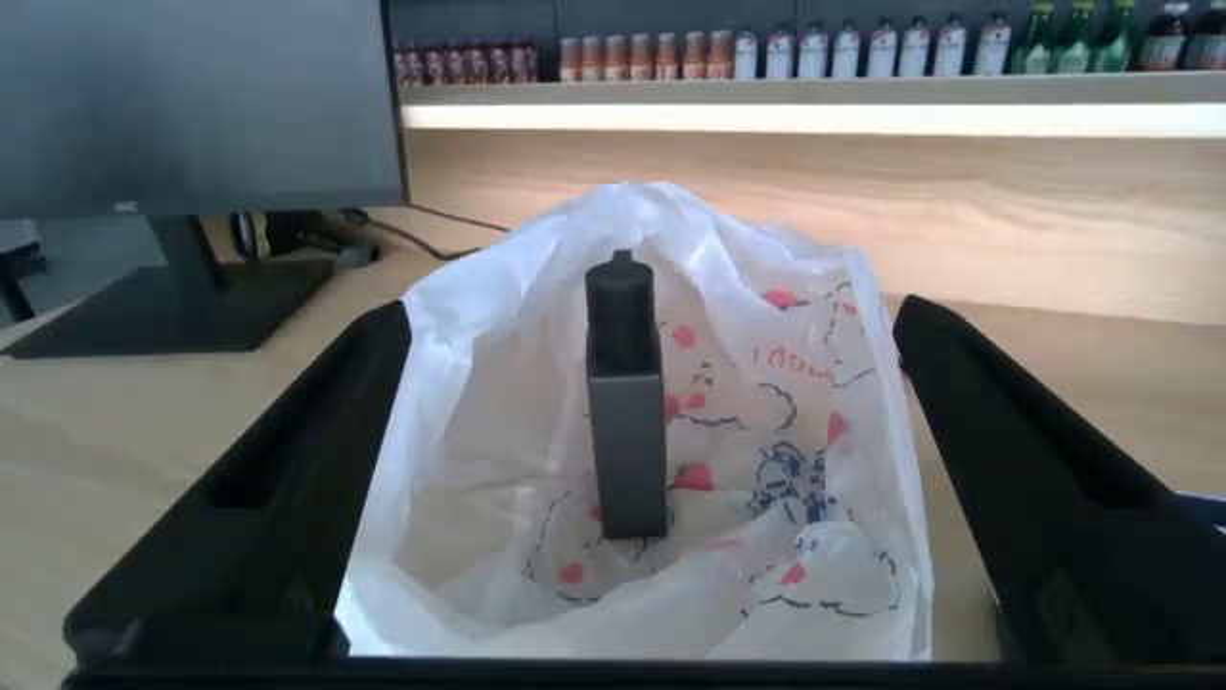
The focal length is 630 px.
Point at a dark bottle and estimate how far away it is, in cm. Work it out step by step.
Position in the image: (625, 411)
Endpoints: (588, 398), (662, 392)
Size in the image = sqrt((662 - 588)^2 + (398 - 392)^2) = 74 px
Real size ≈ 3.2 cm
Depth = focal length * real size / size in the image = 630 * 3.2 / 74 = 27.2 cm
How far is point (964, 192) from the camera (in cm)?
47.2
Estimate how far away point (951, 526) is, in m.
0.314
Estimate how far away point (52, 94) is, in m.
0.529
